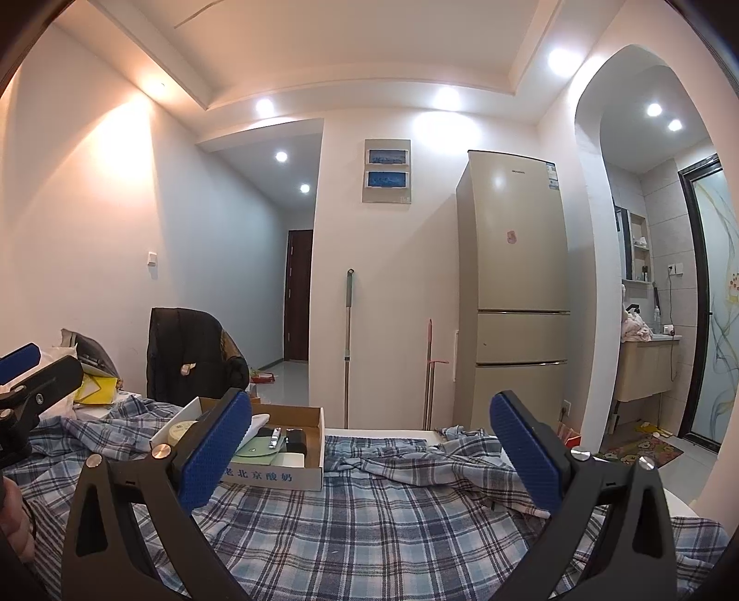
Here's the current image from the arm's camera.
Input: Is the surface at (x=568, y=376) further back in the scene than the surface at (x=292, y=105)? (yes/no)
Output: no
Input: Along the viewing direction, how far away is the surface at (x=430, y=395)? In feet, please. No need to be exact. Just the number.
Output: 5
Input: How far away does the surface at (x=451, y=424) sit from the point where this was shot? In feet, please. No need to be exact. Just the number.
Output: 6
Input: Nearer to camera: the surface at (x=579, y=373), or the surface at (x=303, y=186)?
Output: surface at (x=579, y=373)
Input: Quick check: how far is the surface at (x=579, y=373) from the surface at (x=431, y=275)? In feet, please. No need to be exact. Just the number.
Output: 4
Input: Compute the norm of the vector from the surface at (x=292, y=105) to the surface at (x=430, y=395). In feet, please. No need to be exact. Just the number.
Output: 7
Input: The surface at (x=431, y=275): less than 3.8 ft from camera? (yes/no)
Output: no
Input: Tell me how far it is between the surface at (x=303, y=186) and the surface at (x=568, y=376). In feet, please. No need to be exact. Just the number.
Output: 12
